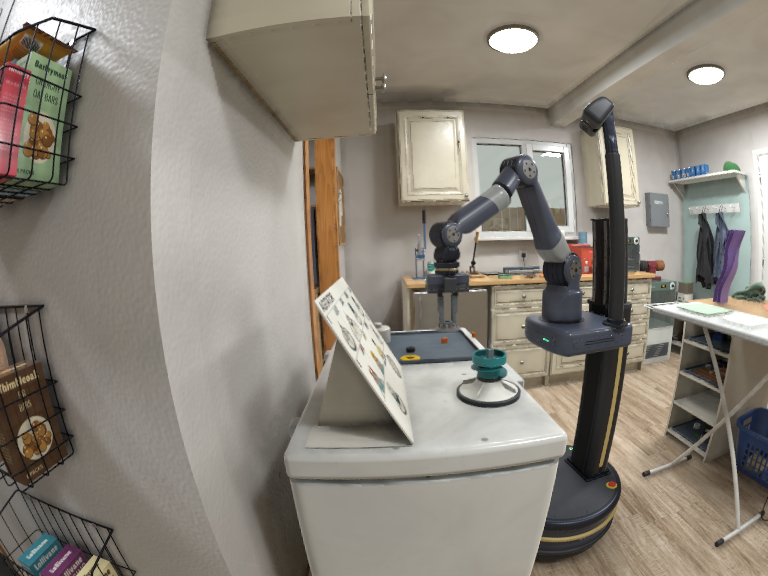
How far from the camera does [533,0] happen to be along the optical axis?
138.9 cm

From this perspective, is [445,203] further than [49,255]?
Yes

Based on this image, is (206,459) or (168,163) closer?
(168,163)

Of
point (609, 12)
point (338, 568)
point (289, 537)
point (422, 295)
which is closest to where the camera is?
point (338, 568)

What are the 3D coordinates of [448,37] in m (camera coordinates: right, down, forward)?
(0.401, -1.558, 1.876)

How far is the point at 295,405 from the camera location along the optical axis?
1.195 m

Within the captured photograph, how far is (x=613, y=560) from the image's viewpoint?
3.066 feet

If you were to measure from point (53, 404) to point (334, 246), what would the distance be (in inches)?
85.98

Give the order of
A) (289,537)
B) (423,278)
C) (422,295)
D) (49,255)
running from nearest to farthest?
(49,255) < (289,537) < (422,295) < (423,278)

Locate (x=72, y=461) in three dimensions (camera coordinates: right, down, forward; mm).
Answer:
(-623, 347, 482)

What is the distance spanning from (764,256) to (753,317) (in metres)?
2.125

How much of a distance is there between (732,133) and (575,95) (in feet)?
6.021

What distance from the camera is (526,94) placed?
8.939 feet

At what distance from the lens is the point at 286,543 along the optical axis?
0.874 m

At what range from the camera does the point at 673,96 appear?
218.1 centimetres

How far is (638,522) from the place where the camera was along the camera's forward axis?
3.574ft

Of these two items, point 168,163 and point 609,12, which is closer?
point 168,163

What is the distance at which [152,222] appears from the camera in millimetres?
435

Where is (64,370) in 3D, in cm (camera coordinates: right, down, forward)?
(-56.3, 14.5, 45.8)

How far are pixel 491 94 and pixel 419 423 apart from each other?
9.864 feet

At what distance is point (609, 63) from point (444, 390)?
2.584m

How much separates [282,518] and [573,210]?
3.412m

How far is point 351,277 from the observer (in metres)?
3.192
